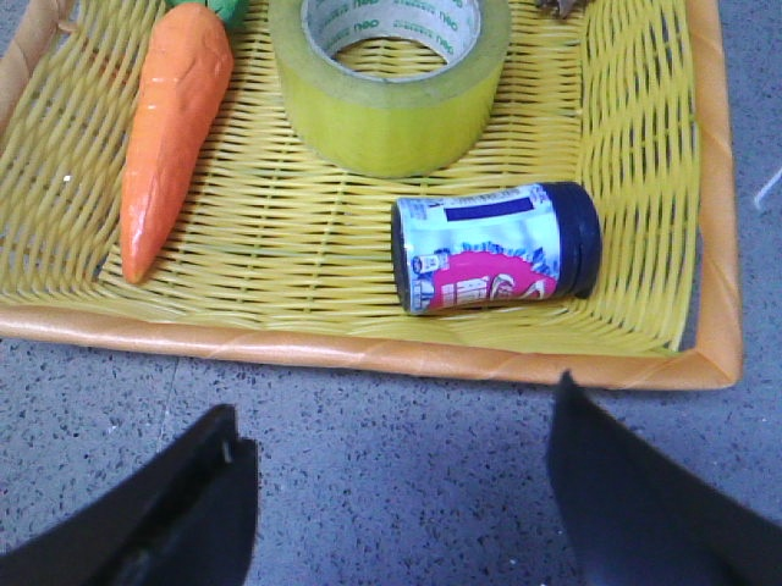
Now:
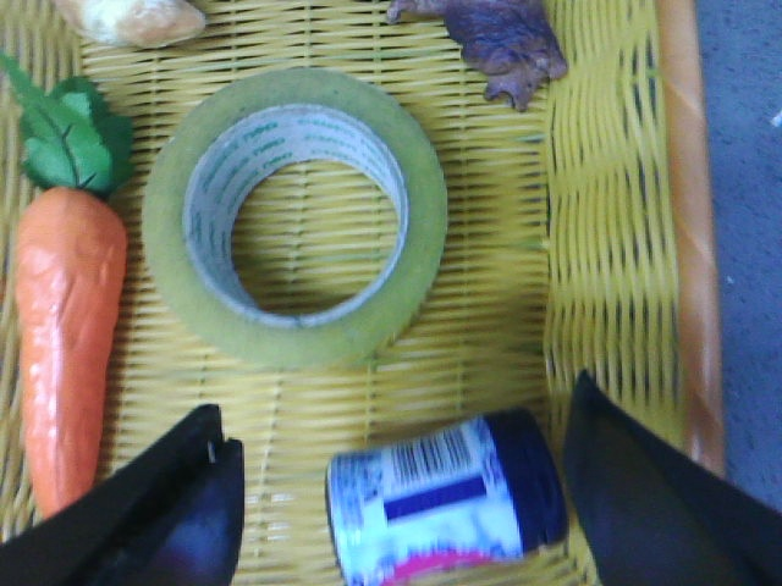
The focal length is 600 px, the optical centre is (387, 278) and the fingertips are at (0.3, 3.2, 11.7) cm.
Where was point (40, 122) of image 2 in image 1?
out of view
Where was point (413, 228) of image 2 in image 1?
[483, 33]
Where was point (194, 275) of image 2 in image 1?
[306, 41]
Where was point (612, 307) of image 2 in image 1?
[638, 123]
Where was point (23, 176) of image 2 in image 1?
[162, 3]
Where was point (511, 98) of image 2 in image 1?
[557, 5]
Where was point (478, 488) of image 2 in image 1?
[526, 206]
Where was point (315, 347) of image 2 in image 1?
[399, 96]
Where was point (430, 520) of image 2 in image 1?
[484, 221]
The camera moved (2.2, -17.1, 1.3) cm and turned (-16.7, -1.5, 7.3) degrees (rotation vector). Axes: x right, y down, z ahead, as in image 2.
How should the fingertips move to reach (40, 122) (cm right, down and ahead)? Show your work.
In image 1: out of view, so can't triangulate
Estimated depth ≈ 24.6 cm
Right of the camera ≈ -14.0 cm
Down from the camera ≈ -6.3 cm
Offset = (right, down, depth) - fingertips = (-14.0, -6.3, 24.6) - (0.3, 3.2, 11.7) = (-14.3, -9.5, 12.9) cm
Is that point where the fingertips would close? no
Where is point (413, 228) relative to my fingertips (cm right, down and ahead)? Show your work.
In image 1: (483, 33)
Lens distortion: small
Without the rotation = (483, 33) rotated by (16.7, 1.5, -7.3) degrees = (468, -222)
Disparity in y = -222 - 228 = -450 px
Pixels from centre = -222 - 278 = -500 px
Depth = (focal length * move down - pixels from centre * move ahead) / disparity = (600 * (-17.1) - (-500) * 1.3) / (-450) = (-10260 - (-650)) / (-450) = -9610 / (-450) = 21.4 cm
Right of the camera = (x - centre x) * depth / focal length = (413 - 387) * 21.4 / 600 = 0.9 cm
Down from the camera = (y - centre y) * depth / focal length = (228 - 278) * 21.4 / 600 = -1.8 cm
Offset = (right, down, depth) - fingertips = (0.9, -1.8, 21.4) - (0.3, 3.2, 11.7) = (0.6, -5.0, 9.7) cm
Is that point where the fingertips would close? no
